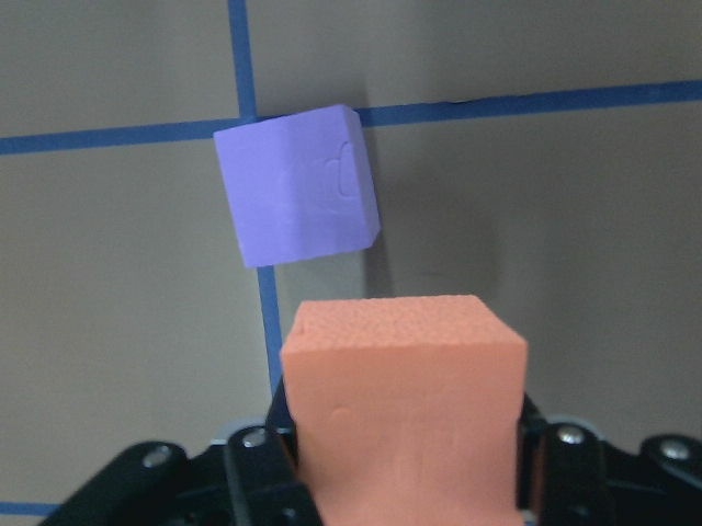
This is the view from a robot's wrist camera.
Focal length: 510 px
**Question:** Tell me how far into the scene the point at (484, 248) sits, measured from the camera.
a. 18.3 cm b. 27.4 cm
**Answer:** b.

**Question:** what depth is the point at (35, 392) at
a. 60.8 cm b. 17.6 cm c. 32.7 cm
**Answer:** c.

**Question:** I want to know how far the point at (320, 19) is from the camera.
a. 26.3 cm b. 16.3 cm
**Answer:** a.

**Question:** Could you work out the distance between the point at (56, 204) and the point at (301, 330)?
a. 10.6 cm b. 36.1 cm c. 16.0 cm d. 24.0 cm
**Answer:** d.

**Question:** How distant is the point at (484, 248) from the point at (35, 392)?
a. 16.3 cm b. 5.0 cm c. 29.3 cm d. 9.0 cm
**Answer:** c.

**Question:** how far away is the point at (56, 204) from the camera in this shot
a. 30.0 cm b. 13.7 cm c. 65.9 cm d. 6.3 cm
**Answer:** a.

